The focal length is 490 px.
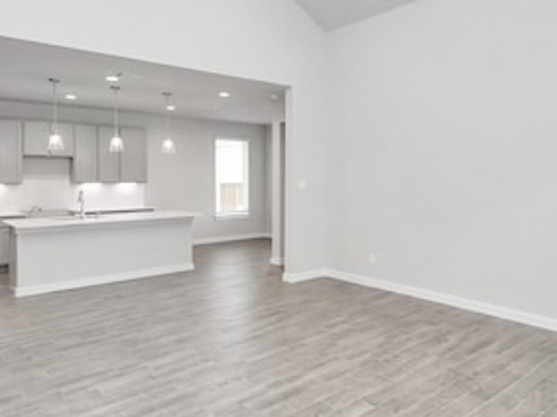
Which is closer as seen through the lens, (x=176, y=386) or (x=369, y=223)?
(x=176, y=386)

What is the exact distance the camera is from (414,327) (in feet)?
14.6

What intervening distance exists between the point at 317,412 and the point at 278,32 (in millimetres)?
4448

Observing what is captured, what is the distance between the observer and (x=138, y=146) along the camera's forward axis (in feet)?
29.9

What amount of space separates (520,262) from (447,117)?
167cm

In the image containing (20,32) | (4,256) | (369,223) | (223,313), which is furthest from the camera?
(4,256)

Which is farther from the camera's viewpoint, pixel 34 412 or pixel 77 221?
pixel 77 221

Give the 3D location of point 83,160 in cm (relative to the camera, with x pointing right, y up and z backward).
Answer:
(-315, 86, -857)

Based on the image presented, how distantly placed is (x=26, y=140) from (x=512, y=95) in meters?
7.08

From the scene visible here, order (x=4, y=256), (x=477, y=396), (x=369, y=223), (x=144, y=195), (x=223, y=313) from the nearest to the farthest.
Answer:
(x=477, y=396), (x=223, y=313), (x=369, y=223), (x=4, y=256), (x=144, y=195)

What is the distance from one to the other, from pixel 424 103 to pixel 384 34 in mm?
1058

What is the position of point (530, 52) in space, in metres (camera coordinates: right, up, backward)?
(2.38, 1.47, -4.17)

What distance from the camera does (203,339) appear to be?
436 cm

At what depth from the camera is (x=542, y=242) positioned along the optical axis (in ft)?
13.9

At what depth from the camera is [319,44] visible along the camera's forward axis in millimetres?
6319

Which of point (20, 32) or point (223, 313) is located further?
point (223, 313)

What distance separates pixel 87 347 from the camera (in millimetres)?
4299

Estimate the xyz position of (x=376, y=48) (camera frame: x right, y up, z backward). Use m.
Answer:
(1.24, 1.99, -5.71)

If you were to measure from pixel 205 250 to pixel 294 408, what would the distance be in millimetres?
6443

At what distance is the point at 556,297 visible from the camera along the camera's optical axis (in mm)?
4179

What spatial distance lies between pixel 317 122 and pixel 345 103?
1.51 feet

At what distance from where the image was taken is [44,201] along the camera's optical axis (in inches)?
336

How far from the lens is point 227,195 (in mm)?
10698
